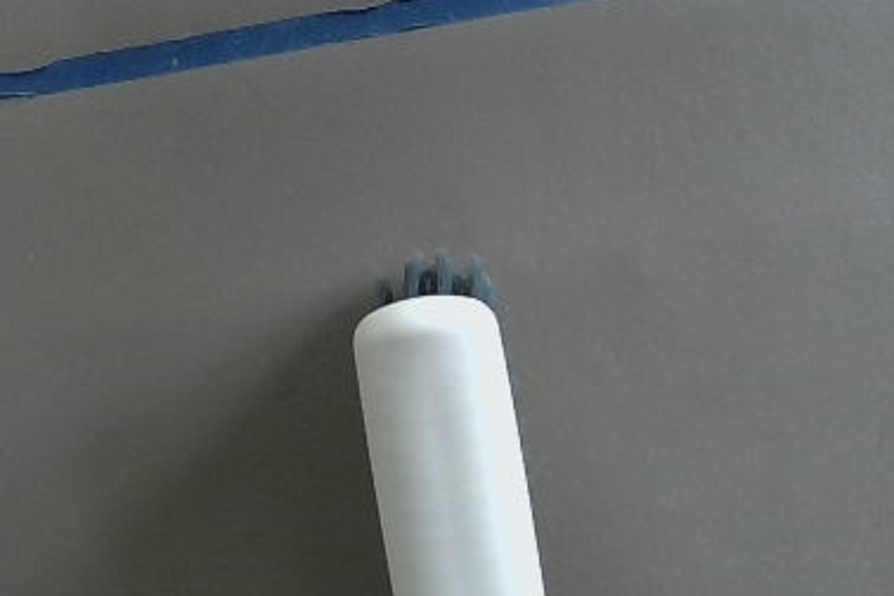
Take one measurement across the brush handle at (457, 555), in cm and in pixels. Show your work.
Actual size ≈ 4.0 cm
Edge pixels: (388, 567), (535, 543)
Size in the image = sqrt((535 - 388)^2 + (567 - 543)^2) = 149 px
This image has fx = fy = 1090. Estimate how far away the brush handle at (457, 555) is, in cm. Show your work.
Distance = focal length * actual size / size in the image = 1090 * 4.0 / 149 = 29.3 cm
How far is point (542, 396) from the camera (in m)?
0.34
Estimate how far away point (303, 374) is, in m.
0.35
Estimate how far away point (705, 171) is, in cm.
32.8
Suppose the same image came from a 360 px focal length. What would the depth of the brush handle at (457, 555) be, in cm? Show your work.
Distance = focal length * actual size / size in the image = 360 * 4.0 / 149 = 9.7 cm
